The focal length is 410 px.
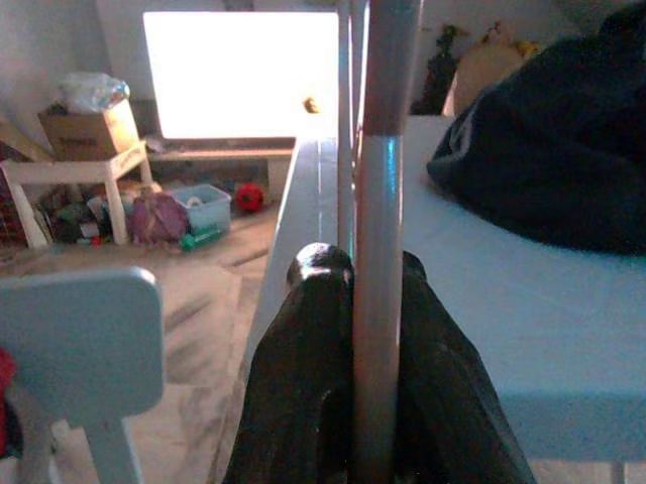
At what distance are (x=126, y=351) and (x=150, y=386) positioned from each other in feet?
0.185

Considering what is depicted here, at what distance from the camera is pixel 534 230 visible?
0.303 meters

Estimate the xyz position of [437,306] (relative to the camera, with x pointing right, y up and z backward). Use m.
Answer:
(0.019, -0.011, -0.070)

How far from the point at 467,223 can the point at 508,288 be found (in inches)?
3.55

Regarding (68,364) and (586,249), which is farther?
(68,364)

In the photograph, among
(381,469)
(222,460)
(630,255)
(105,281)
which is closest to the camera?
(381,469)

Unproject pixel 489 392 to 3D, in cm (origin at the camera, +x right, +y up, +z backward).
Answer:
(2.3, -2.2, -5.9)

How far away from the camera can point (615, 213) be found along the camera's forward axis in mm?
278

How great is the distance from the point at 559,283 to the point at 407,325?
0.230m

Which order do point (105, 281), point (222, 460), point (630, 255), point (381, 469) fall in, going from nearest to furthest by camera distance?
point (381, 469) < point (630, 255) < point (105, 281) < point (222, 460)

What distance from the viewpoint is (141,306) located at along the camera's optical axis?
1.410 ft

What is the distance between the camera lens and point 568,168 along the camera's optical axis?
0.970 ft

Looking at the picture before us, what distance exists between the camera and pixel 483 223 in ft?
1.068

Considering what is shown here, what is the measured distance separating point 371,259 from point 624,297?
25.0 cm

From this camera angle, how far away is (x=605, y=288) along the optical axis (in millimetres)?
249

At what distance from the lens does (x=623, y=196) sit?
278 mm

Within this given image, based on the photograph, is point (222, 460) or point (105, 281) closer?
point (105, 281)

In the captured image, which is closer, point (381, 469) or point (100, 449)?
point (381, 469)

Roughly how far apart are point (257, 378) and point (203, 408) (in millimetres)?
1140

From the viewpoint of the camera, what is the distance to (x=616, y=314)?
0.744 ft

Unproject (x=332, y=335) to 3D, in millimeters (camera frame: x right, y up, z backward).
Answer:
(1, -14, -63)

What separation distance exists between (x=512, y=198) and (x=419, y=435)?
298 millimetres

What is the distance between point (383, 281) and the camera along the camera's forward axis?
6.0 cm
